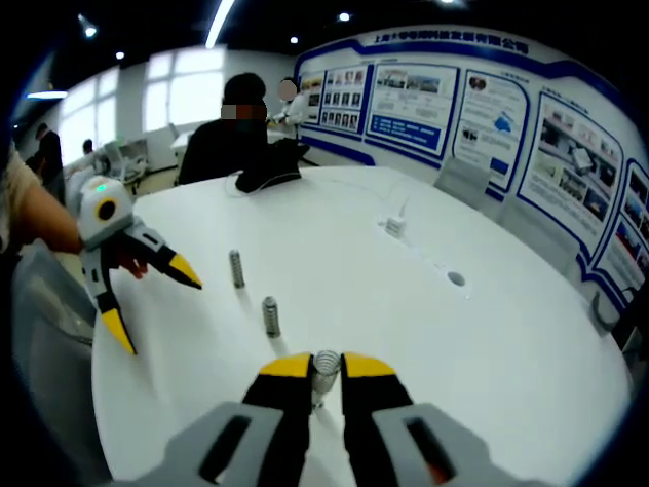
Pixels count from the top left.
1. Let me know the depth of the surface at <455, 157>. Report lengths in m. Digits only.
1.55
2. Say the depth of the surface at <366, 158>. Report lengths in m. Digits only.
2.78
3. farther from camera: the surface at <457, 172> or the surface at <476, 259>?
surface at <457, 172>
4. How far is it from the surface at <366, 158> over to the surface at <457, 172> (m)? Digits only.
1.46
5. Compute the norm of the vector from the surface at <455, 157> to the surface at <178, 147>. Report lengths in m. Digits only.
2.52
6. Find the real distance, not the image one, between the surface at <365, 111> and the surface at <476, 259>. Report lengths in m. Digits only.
2.77
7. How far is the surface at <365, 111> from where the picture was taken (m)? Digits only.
2.50
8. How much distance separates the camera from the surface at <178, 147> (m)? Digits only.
1.54
